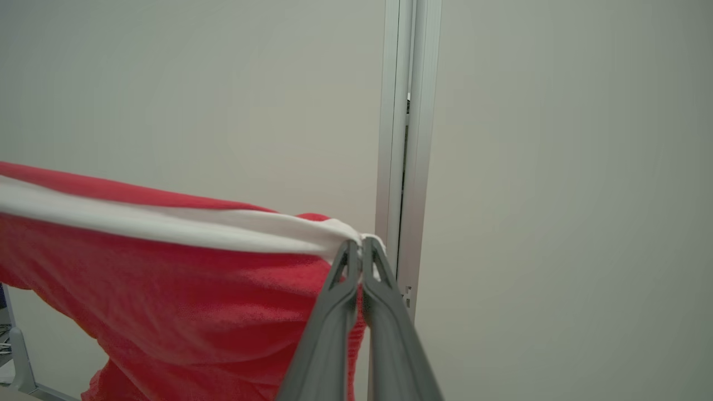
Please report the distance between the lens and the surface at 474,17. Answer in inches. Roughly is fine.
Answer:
13
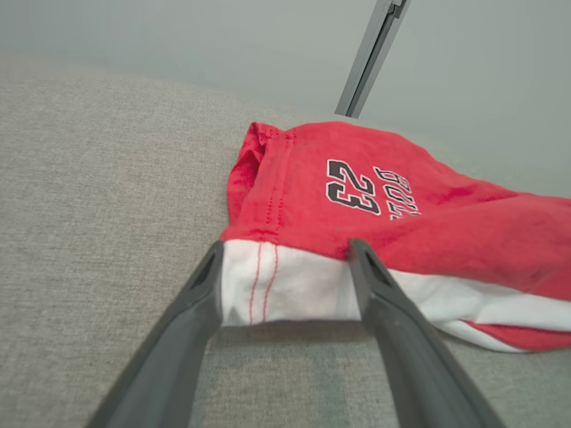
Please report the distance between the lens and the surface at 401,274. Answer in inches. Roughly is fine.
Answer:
5
